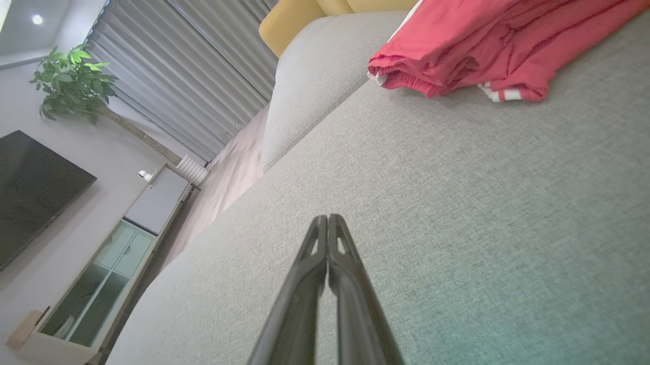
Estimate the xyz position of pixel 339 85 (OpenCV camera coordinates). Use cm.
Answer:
(3.2, -26.8, 56.8)

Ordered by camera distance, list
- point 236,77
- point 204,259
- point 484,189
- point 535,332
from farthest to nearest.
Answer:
point 236,77 > point 204,259 > point 484,189 > point 535,332

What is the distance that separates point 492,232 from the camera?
0.443 feet

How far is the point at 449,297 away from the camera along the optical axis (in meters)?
0.13

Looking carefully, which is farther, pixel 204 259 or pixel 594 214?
pixel 204 259

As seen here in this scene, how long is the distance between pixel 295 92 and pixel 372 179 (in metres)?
0.61

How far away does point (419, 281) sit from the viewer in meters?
0.15

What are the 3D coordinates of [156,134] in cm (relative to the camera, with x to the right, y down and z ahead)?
(-234.5, -95.2, 343.5)

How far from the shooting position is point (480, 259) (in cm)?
13.2

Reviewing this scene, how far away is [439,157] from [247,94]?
3.83 meters

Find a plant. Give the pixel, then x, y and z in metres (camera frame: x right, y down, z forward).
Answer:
(71, 86), at (-2.609, -1.202, 2.442)

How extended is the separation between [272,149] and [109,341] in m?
2.07

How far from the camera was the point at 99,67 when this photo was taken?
2667 millimetres

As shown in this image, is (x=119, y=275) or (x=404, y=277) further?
(x=119, y=275)

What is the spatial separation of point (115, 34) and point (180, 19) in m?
0.83

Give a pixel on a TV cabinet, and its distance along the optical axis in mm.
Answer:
[106, 263], 1827 mm

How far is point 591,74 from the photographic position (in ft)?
0.47

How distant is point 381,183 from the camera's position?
20.8cm

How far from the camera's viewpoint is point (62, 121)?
8.083 feet
